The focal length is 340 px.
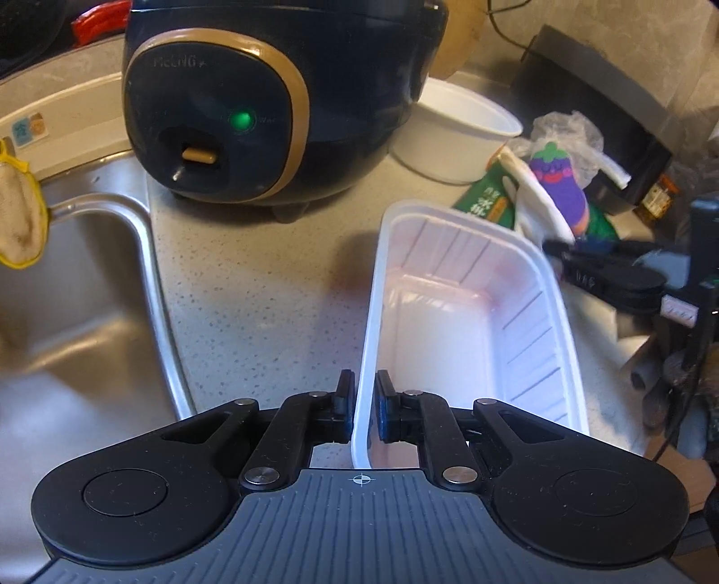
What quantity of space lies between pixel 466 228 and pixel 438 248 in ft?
0.075

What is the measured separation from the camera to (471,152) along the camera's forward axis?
0.288 m

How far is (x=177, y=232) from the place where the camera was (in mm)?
211

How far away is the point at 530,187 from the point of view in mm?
272

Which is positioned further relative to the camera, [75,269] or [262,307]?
[75,269]

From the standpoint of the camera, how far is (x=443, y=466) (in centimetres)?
6.4

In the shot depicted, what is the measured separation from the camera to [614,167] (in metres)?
0.322

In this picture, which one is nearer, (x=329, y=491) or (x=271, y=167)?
(x=329, y=491)

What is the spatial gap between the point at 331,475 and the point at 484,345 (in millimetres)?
166

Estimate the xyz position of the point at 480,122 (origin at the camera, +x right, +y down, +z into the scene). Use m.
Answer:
(0.139, -0.208, 0.336)

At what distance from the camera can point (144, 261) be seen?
0.213 meters

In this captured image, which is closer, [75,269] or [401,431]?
[401,431]

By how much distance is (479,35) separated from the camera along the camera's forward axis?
1.057 ft

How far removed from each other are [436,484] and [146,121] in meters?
0.203

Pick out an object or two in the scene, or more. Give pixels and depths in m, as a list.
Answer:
- sink (81, 278): 0.269 m
- bench (260, 287): 0.202 m

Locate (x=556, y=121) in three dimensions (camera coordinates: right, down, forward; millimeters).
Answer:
(278, -256, 370)

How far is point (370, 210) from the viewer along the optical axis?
27.5cm

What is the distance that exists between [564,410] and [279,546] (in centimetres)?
15.8
